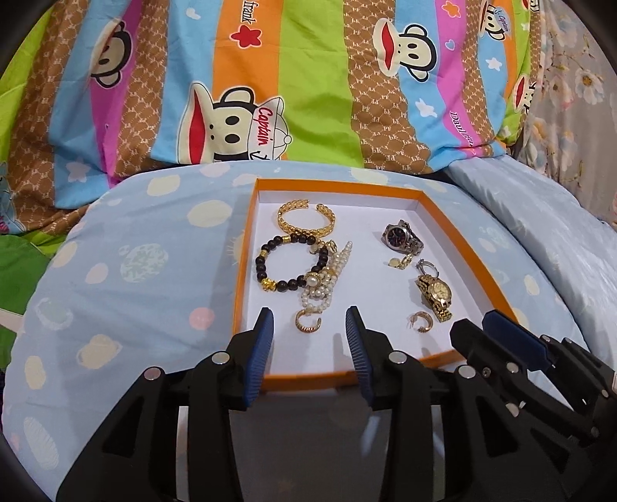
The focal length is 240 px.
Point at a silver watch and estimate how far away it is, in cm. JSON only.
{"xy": [403, 236], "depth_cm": 22.3}
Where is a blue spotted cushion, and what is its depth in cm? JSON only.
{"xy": [135, 270], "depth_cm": 17.3}
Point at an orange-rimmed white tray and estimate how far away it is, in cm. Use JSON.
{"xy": [247, 239], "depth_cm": 18.1}
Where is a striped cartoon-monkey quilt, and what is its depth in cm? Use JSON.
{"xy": [309, 77], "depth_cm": 38.2}
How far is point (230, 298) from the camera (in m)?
0.17
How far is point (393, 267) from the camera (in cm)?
21.1
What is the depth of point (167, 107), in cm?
34.4
